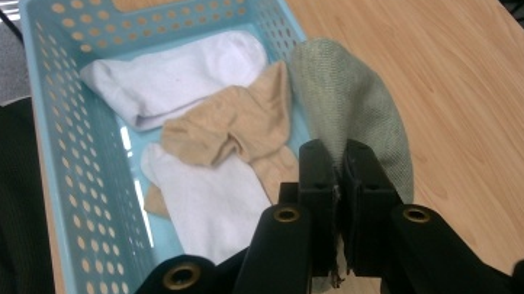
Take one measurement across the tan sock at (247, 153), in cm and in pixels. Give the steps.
True size ≈ 11.7 cm
Edges: (217, 93), (270, 198)
Apparent size = √((270 − 217)² + (198 − 93)²) = 118 px
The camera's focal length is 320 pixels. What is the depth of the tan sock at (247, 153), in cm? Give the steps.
Depth = focal length × true size / apparent size = 320 × 11.7 / 118 = 31.7 cm
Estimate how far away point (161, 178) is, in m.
0.272
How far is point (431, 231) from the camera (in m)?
0.064
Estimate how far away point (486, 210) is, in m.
0.318
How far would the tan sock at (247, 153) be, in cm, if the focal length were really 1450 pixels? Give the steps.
Depth = focal length × true size / apparent size = 1450 × 11.7 / 118 = 143.8 cm
